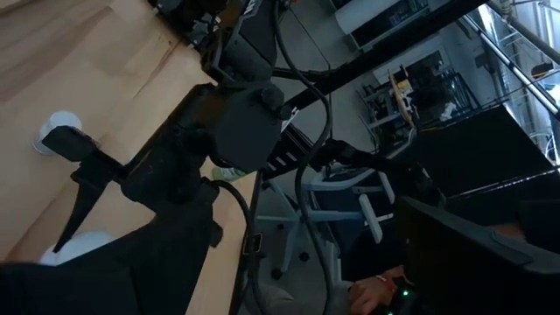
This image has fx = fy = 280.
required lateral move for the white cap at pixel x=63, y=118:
left
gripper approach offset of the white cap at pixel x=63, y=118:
25 cm
